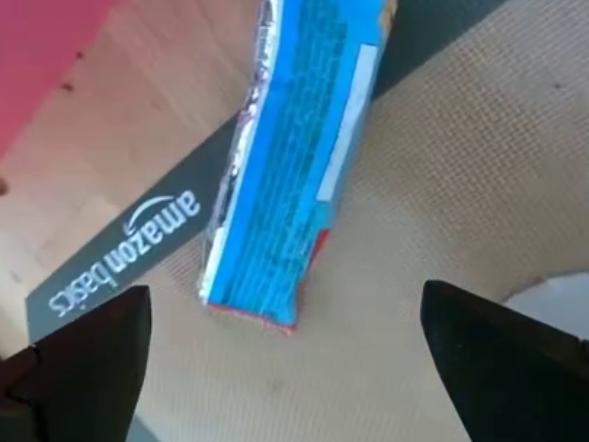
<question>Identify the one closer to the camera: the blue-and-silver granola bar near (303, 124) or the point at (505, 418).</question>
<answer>point at (505, 418)</answer>
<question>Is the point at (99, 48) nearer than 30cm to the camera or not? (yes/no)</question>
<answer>yes</answer>
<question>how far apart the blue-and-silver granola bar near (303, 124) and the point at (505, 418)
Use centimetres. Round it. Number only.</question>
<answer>9</answer>
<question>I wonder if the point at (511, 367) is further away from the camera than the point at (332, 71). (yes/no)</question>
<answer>no</answer>
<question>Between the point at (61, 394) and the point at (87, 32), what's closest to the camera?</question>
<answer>point at (61, 394)</answer>
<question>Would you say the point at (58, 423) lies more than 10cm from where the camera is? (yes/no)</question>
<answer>no</answer>
